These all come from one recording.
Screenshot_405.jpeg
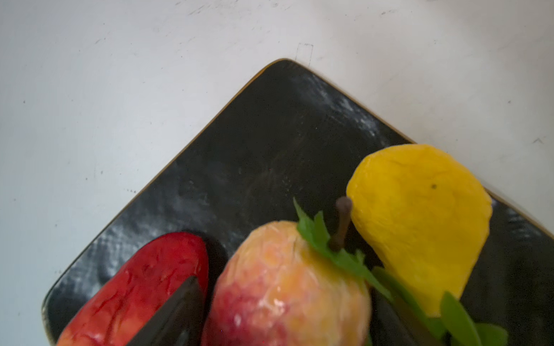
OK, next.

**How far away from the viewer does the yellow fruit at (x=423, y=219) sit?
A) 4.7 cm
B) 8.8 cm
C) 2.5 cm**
B

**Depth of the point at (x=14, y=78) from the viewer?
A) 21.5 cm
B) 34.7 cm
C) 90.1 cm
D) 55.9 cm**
A

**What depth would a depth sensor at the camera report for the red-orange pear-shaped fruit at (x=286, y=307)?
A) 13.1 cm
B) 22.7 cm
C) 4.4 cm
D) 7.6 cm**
D

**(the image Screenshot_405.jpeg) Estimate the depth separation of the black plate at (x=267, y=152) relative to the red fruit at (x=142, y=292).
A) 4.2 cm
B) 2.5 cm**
A

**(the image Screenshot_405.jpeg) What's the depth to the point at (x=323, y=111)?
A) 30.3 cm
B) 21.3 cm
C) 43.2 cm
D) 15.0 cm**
D

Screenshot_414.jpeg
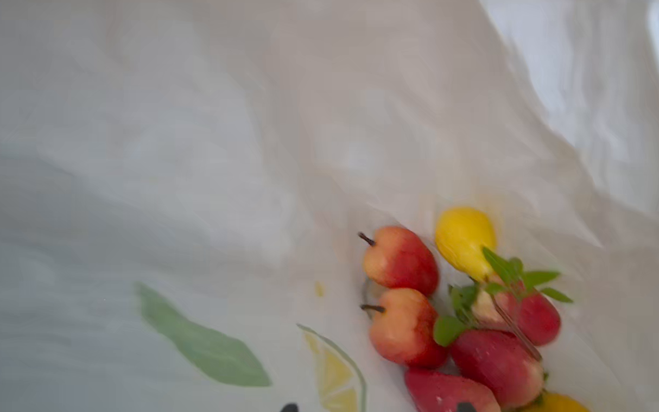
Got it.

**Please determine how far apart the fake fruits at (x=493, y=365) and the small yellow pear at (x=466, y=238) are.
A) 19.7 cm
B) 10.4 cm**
B

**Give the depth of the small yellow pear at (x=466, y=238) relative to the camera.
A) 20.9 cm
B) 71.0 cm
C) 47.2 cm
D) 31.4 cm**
D

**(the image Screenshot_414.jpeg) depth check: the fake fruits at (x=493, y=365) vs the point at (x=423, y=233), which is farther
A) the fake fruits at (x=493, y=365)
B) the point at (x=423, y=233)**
B

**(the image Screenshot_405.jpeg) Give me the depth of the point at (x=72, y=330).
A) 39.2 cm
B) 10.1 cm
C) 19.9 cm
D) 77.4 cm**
B

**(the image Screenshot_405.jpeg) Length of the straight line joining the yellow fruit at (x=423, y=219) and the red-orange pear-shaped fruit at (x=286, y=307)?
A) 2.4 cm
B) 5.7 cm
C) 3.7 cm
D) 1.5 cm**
B

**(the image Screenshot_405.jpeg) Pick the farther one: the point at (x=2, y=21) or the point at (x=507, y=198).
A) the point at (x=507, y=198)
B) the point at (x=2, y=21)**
B

